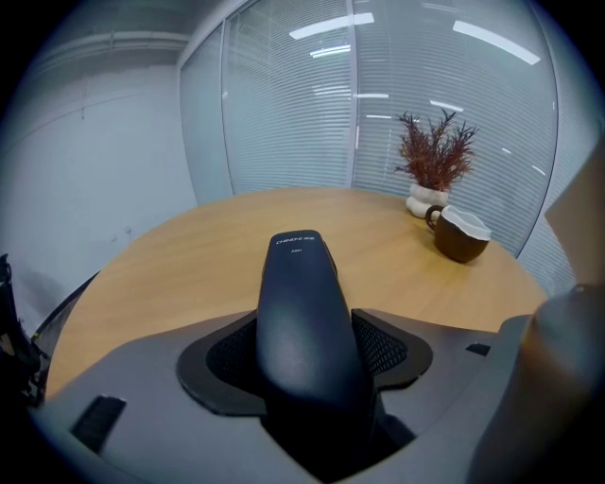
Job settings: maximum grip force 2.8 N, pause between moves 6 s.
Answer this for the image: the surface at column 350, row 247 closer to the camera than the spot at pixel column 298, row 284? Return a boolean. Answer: false
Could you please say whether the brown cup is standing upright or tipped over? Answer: The brown cup appears to be standing upright, tilted in view by the wide-angle lens.
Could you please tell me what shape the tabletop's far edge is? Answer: Rounded and curved
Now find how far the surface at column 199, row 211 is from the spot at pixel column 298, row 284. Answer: roughly 43.7 centimeters
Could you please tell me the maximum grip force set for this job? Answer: The maximum grip force is set to 2.8 N.
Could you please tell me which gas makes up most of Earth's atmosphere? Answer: Nitrogen
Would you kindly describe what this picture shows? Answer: A wide-angle view from a gripper camera shows a dark device in front of a wooden table holding a brown cup and a white vase of reddish-brown sprigs, with glass panels and blinds behind.
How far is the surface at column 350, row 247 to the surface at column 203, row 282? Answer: roughly 20.7 centimeters
